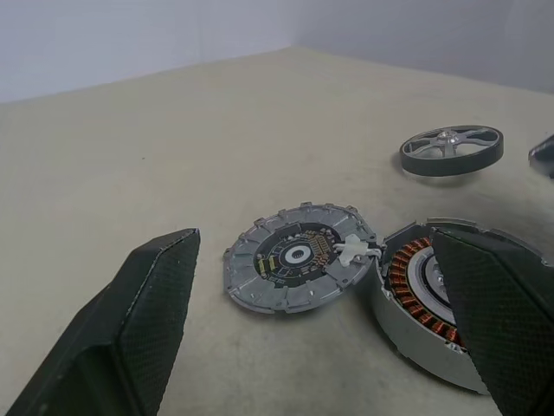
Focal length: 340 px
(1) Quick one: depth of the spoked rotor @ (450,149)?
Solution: 26.8 cm
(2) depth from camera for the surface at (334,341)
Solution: 16.0 cm
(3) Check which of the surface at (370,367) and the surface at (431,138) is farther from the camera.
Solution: the surface at (431,138)
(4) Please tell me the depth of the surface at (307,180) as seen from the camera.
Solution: 28.7 cm
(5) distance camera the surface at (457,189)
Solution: 26.6 cm
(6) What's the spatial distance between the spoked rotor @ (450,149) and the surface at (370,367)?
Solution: 19.4 cm
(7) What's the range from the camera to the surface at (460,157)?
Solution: 25.1 cm
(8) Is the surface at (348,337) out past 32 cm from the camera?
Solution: no
